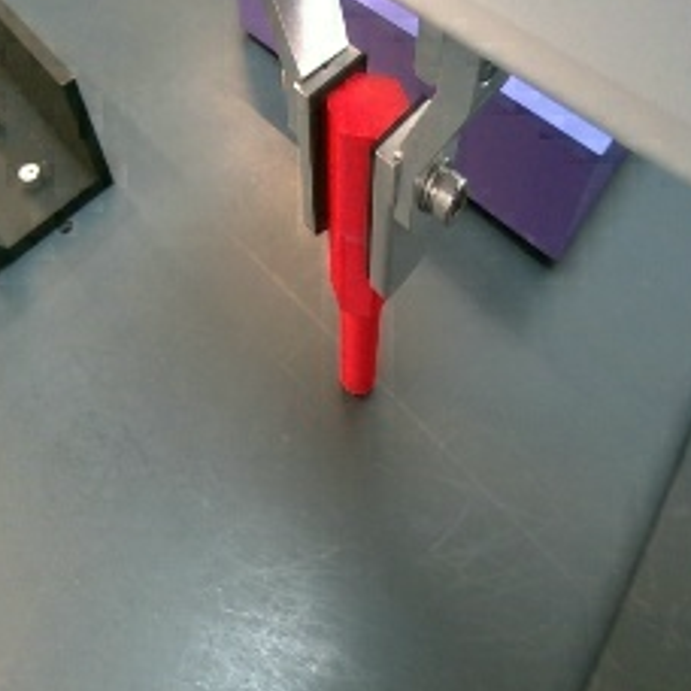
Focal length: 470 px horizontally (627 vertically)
Operator: I'd like the distance from the camera to the dark grey desk at 474,522. If it isn't there, say None.
Robot: Around 18.0 cm.
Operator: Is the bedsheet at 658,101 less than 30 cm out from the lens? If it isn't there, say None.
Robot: None
Operator: How much distance separates the camera from point 322,456?
Robot: Around 19.0 cm.
